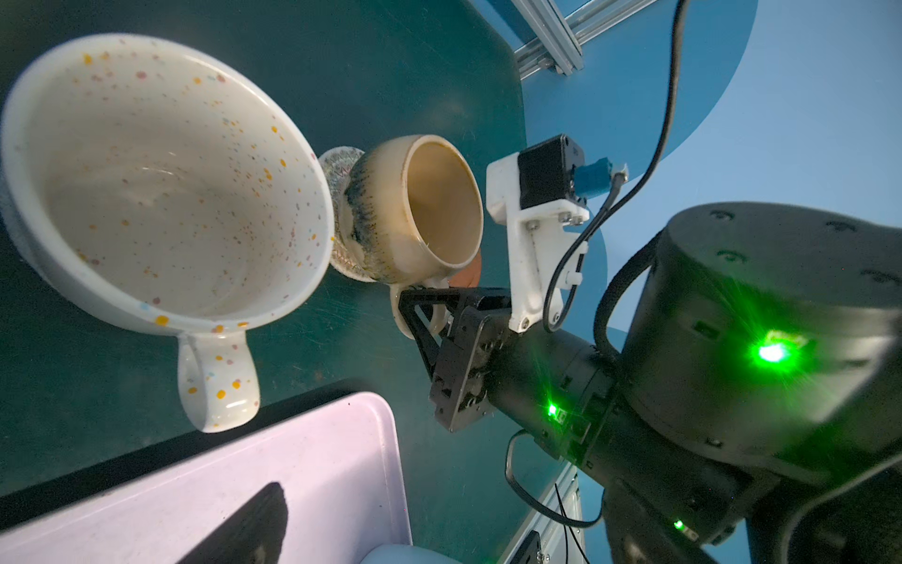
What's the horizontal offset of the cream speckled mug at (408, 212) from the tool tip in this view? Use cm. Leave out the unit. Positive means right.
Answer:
-1.9
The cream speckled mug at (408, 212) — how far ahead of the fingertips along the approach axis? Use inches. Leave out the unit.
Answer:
5.4
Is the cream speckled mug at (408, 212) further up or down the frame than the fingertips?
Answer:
up
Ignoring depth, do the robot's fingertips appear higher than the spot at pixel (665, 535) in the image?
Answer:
yes
